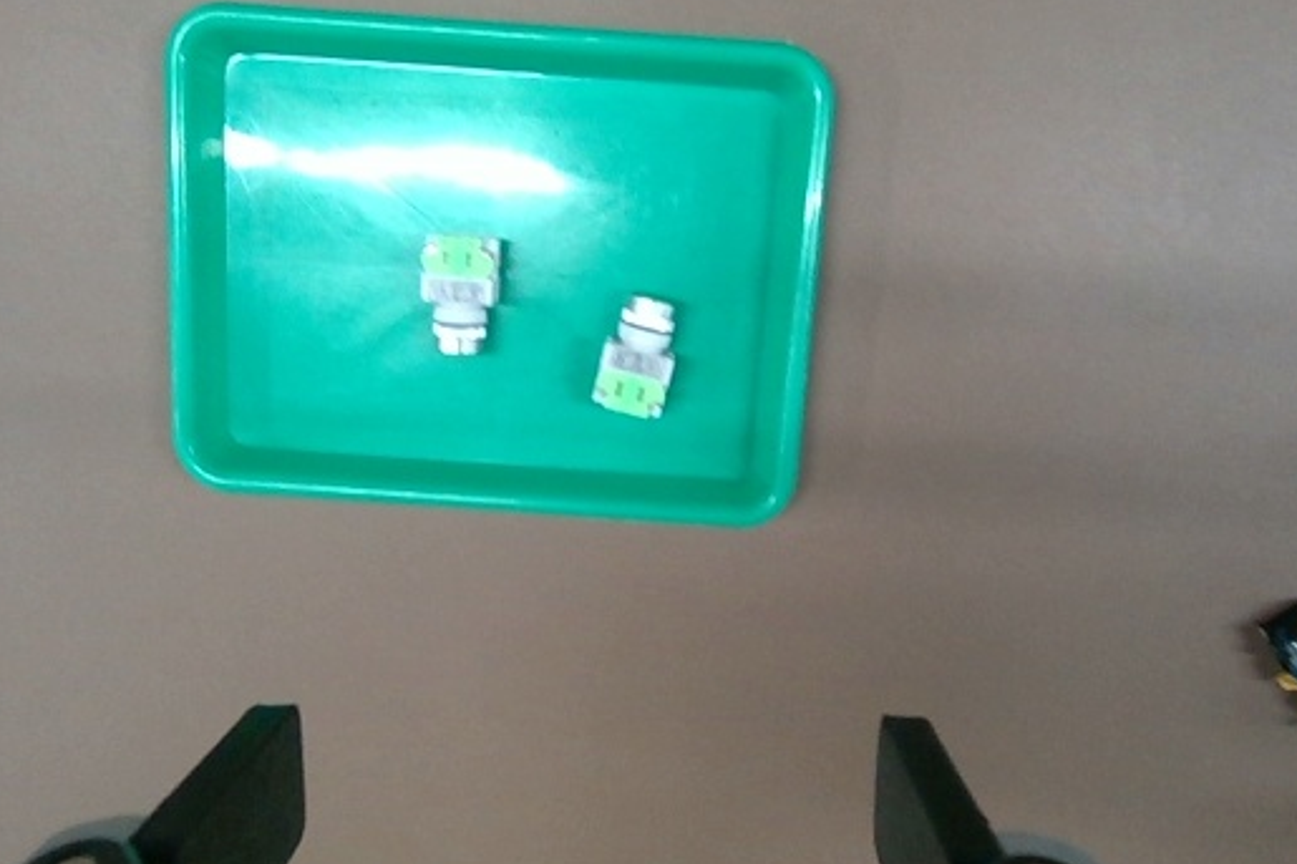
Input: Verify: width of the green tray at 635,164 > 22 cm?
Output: Yep
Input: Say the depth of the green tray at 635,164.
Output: 52 cm
